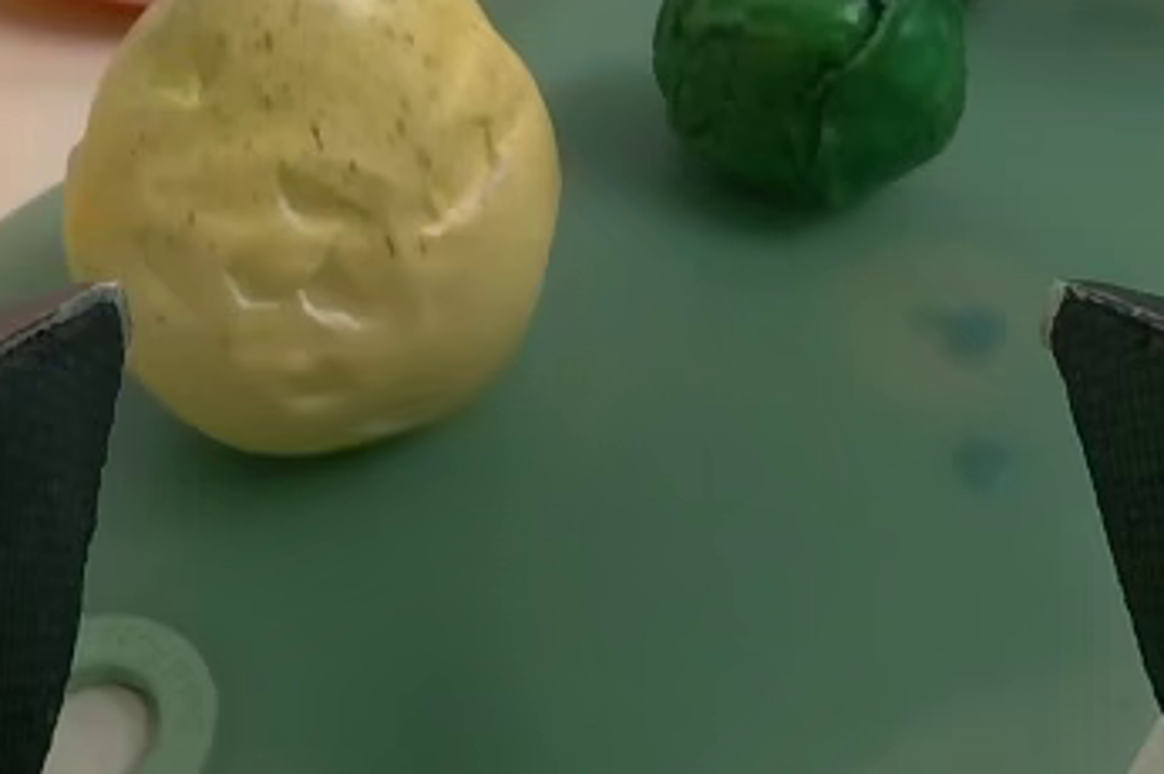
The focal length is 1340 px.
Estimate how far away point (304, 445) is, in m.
0.194
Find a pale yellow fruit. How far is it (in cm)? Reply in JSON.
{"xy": [314, 159], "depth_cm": 17.2}
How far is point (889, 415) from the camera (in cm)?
22.9
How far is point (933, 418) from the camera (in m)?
0.229
